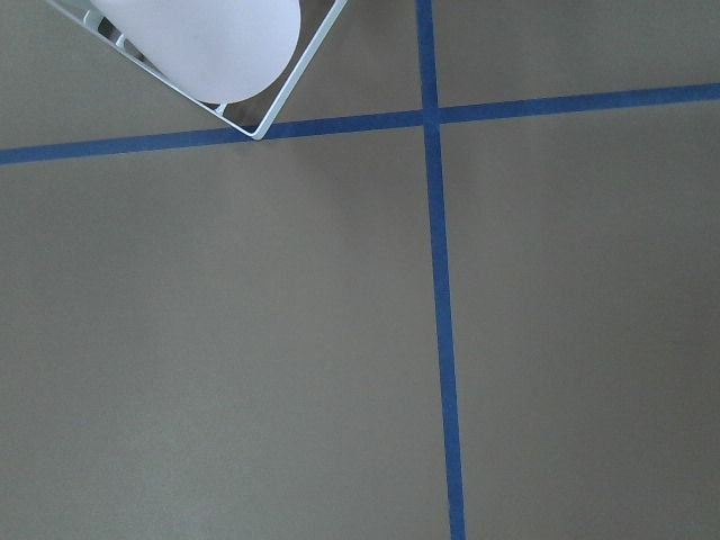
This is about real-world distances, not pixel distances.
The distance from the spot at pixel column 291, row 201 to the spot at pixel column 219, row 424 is 15.7 centimetres.
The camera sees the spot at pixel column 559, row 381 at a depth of 33.3 centimetres.
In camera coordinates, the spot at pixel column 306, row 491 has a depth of 35.1 centimetres.
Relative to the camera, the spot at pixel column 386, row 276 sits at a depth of 33.7 centimetres.
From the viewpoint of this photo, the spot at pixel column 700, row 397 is 32.7 centimetres away.
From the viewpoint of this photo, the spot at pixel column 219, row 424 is 35.3 centimetres away.
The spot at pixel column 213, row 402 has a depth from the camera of 35.2 centimetres.
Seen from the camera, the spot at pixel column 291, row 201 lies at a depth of 33.8 centimetres.
